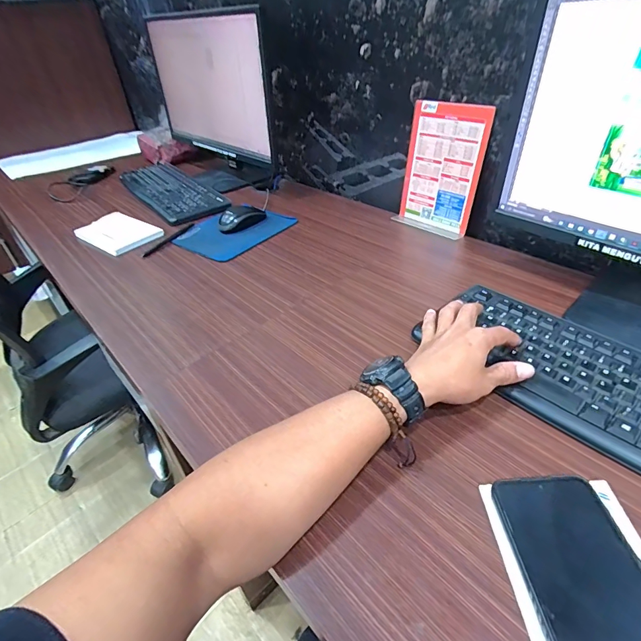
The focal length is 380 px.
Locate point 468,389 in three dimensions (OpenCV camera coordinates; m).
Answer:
(0.138, 0.065, 0.359)

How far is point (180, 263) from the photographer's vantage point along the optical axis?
2.317ft

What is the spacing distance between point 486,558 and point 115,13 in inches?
80.04

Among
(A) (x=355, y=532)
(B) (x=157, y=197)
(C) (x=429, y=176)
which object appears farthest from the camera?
(B) (x=157, y=197)

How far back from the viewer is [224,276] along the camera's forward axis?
646 millimetres

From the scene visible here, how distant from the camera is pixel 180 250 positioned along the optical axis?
0.749 meters

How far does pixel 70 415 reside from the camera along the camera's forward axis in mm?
935

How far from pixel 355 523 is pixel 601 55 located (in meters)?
0.542

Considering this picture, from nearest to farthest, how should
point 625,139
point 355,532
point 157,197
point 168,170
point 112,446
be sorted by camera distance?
point 355,532 < point 625,139 < point 157,197 < point 168,170 < point 112,446

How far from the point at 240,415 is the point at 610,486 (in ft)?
1.143

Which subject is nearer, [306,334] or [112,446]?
[306,334]

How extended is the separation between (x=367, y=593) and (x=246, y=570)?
90 mm

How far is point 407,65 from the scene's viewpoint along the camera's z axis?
68.8cm

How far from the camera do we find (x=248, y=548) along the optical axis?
271mm

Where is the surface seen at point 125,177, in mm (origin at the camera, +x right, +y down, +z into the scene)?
(-572, -420, 1127)

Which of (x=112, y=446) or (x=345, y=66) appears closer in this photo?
(x=345, y=66)

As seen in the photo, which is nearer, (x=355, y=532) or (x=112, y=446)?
(x=355, y=532)

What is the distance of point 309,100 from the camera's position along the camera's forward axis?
2.964ft

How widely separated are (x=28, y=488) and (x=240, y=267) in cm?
111.6

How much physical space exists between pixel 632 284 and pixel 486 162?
0.963ft

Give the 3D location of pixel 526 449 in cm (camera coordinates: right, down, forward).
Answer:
(19.5, 12.2, 36.4)

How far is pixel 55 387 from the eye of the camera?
0.879 m

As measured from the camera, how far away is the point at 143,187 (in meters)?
1.007
